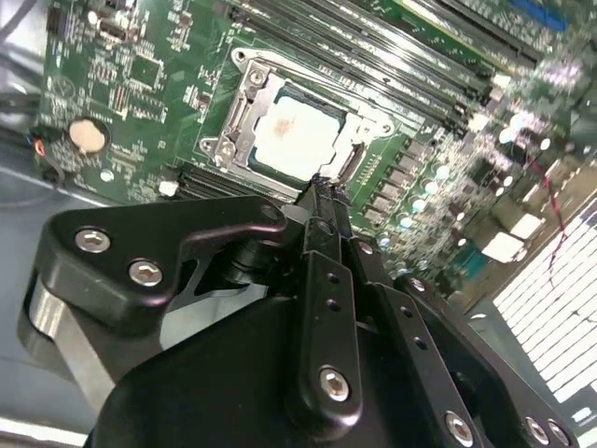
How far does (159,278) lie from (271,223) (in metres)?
0.042

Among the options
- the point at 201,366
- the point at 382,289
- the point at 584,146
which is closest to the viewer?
the point at 201,366

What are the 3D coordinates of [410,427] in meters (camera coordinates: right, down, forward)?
(0.021, 0.037, 0.067)

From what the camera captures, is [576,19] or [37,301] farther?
[576,19]

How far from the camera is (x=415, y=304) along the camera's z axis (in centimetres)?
9.9

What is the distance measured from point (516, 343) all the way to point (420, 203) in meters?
0.102

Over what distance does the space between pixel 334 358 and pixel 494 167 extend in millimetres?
216

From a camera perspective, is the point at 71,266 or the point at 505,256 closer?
the point at 71,266

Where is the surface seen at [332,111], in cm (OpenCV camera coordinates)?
(2.1, -6.4, 21.4)

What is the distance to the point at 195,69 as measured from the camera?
20.4 centimetres

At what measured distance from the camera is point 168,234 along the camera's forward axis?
0.081m

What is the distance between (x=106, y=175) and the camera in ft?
0.768

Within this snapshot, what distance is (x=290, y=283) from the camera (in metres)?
0.098

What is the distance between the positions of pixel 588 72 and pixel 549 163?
2.09 inches

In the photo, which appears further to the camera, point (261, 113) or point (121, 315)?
point (261, 113)

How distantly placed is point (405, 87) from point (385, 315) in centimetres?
16.0

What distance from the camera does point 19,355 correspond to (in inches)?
5.59

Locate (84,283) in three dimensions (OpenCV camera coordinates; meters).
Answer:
(-0.037, 0.011, 0.064)

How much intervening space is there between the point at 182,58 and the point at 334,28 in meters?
0.083

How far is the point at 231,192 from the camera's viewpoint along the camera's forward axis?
243mm

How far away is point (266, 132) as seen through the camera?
8.47 inches

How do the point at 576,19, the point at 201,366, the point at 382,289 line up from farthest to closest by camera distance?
the point at 576,19
the point at 382,289
the point at 201,366

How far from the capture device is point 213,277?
0.105m
